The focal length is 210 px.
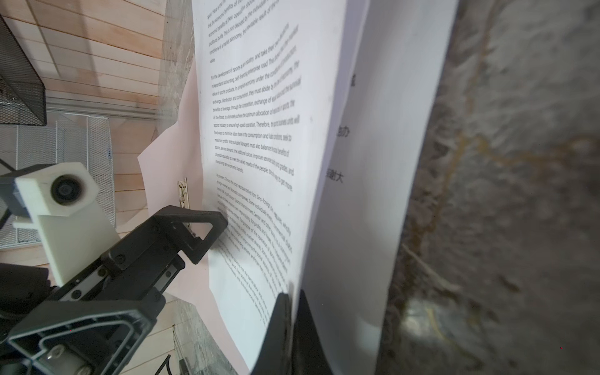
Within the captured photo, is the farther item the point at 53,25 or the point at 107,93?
the point at 107,93

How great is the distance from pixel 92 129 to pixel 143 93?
0.186 metres

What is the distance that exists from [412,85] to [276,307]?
0.085 m

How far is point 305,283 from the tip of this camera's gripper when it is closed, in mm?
21

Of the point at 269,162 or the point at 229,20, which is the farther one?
the point at 229,20

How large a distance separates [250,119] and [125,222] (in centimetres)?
79.9

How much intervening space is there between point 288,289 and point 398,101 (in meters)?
0.096

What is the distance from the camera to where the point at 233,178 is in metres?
0.175

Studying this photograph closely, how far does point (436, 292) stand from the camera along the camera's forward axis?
6.0cm

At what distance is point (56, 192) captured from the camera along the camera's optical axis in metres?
0.153

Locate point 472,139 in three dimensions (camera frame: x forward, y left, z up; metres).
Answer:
(0.052, -0.047, 0.010)

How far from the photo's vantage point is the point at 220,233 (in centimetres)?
19.6

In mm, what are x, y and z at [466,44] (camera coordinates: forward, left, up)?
(52, -45, 32)

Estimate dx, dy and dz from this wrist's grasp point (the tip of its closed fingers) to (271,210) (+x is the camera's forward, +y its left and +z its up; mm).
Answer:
(31, 7, 36)

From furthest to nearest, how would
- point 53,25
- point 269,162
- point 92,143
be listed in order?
point 92,143, point 53,25, point 269,162

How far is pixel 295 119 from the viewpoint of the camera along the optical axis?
0.309 ft

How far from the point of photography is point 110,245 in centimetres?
19.0

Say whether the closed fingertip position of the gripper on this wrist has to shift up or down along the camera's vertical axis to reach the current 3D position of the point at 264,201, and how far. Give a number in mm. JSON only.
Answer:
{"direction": "up", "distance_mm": 40}

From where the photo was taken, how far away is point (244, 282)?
0.574 ft

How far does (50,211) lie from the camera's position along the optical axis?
14.9 centimetres

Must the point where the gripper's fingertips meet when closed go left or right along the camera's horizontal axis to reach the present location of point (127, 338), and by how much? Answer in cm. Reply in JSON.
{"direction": "left", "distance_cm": 9.3}

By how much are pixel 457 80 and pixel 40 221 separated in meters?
0.242

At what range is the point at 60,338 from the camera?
125mm

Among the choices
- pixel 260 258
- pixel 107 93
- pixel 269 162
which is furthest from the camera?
pixel 107 93

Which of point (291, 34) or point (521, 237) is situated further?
point (291, 34)

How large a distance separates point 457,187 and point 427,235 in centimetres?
1.5

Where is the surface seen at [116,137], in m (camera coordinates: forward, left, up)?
(0.747, 0.602, 0.156)
